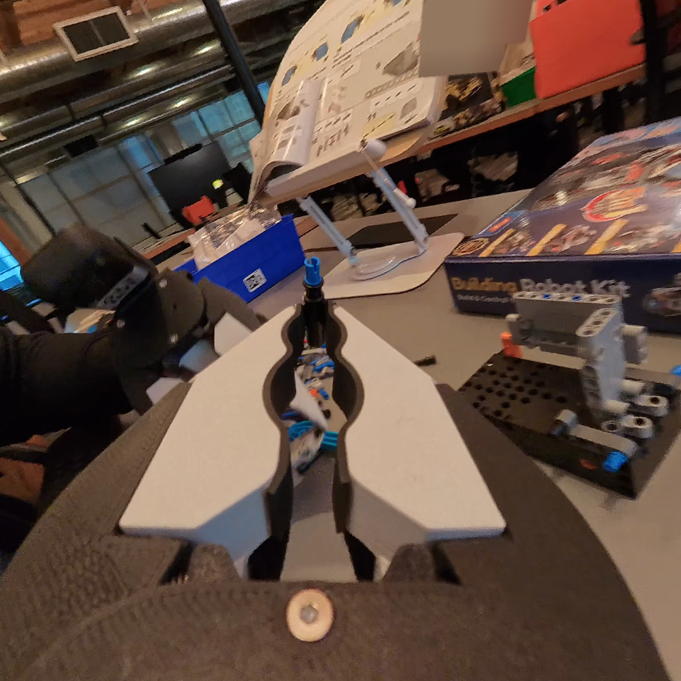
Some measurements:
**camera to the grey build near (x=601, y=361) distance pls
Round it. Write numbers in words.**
Nineteen centimetres

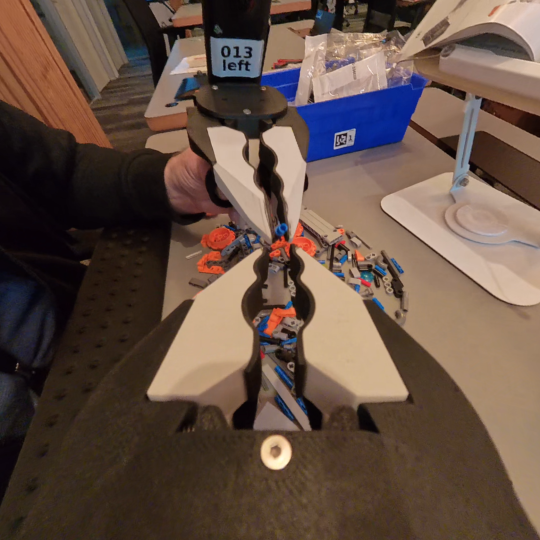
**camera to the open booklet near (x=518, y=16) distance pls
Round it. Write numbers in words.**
Twenty centimetres

